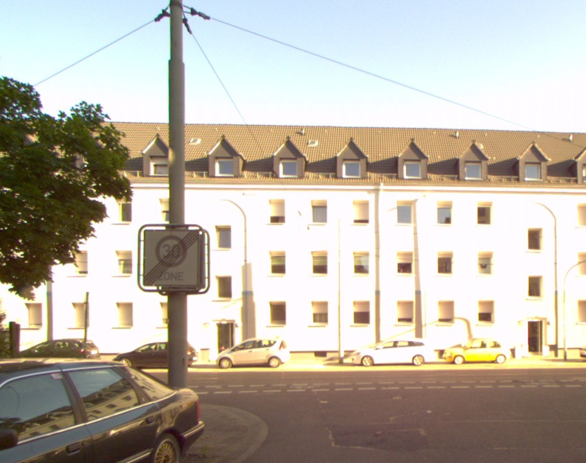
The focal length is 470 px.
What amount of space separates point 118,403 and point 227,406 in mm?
6612

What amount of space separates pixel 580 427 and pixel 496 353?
57.6ft

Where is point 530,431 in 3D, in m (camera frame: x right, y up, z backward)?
(3.93, -3.24, -6.74)

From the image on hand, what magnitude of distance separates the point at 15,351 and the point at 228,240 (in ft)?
80.2

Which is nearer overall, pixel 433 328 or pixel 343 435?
pixel 343 435

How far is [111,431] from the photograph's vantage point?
432 cm

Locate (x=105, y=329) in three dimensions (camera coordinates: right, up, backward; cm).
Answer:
(-1065, -600, -3036)

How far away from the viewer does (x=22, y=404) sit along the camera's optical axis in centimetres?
375

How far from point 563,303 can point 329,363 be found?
15.1m

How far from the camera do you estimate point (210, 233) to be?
3063 centimetres

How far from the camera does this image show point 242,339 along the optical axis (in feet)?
95.1

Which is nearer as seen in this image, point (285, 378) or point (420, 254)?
point (285, 378)

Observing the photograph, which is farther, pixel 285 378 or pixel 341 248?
pixel 341 248

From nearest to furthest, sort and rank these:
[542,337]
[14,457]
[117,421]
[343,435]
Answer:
[14,457], [117,421], [343,435], [542,337]

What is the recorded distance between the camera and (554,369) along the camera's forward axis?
18.6 m

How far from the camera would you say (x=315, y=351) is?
1110 inches

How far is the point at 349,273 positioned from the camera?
28.7m

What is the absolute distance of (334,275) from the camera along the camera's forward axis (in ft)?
94.7

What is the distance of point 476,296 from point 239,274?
14.5 m

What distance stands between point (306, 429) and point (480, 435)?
10.5ft

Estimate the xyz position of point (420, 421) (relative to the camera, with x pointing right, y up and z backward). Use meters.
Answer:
(2.37, -3.50, -8.08)

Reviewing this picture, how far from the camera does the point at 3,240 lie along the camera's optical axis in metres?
9.02

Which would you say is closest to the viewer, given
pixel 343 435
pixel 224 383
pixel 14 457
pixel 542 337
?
pixel 14 457
